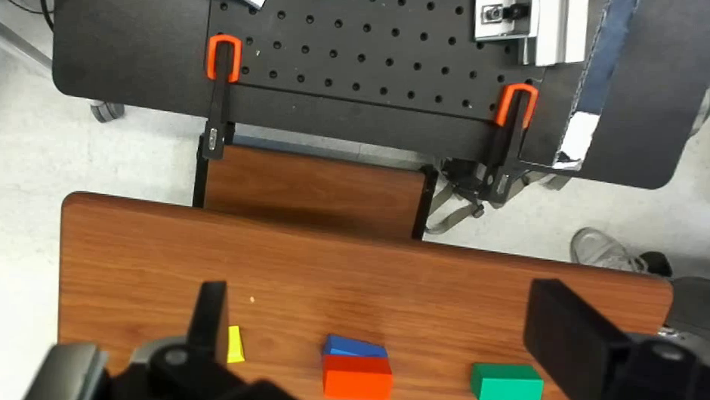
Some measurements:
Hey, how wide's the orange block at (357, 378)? around 3.9 cm
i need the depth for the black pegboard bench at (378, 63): around 49.2 cm
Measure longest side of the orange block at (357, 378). around 6.7 cm
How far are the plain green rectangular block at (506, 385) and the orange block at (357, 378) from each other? around 15.0 cm
